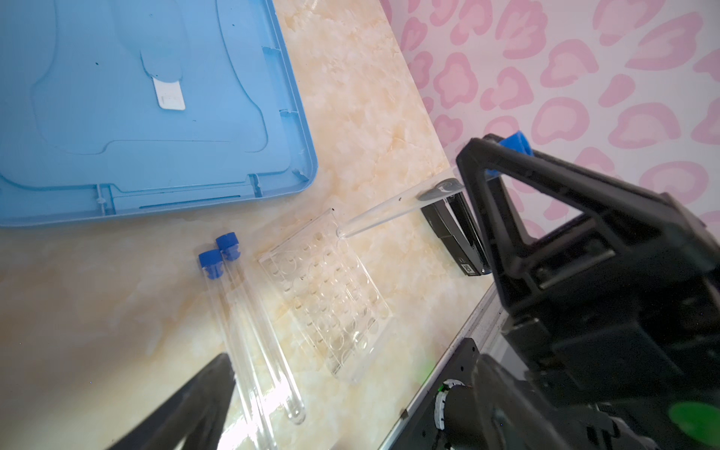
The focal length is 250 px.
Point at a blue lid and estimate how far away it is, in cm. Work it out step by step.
Pixel: (228, 244)
Endpoints: (224, 235), (235, 260)
Size in pixels = sqrt((235 - 224)^2 + (260 - 235)^2) = 27 px
Real size ≈ 2.2 cm
Depth = focal length * real size / size in pixels = 250 * 2.2 / 27 = 20.4 cm
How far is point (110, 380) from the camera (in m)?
0.16
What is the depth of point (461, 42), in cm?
45.7
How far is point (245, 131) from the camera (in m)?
0.25
